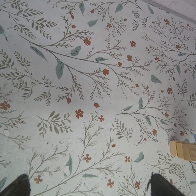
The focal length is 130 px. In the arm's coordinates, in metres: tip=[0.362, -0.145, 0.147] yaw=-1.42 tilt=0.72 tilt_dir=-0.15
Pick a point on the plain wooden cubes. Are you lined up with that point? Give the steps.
Plain wooden cubes: pixel (185, 152)
Where the gripper would land, going straight down: (70, 156)
Offset right in the image ≈ 0.225 m
Offset up in the image ≈ 0.001 m
Image right, in the arm's axes = (cos(yaw), sin(yaw)) = (cos(-1.42), sin(-1.42)) = (0.150, -0.989)
Image up, in the arm's axes = (-sin(yaw), cos(yaw)) = (0.989, 0.150)
Move = offset right × image right + offset up × image up = 0.225 × (0.150, -0.989) + 0.001 × (0.989, 0.150) = (0.035, -0.222) m
Goal = tip + move = (0.362, -0.145) + (0.035, -0.222) = (0.397, -0.367) m
Length of the move = √(0.035² + (-0.222)²) = 0.225 m
Lined up (within 0.02 m)? 0.225 ≥ 0.02, so no
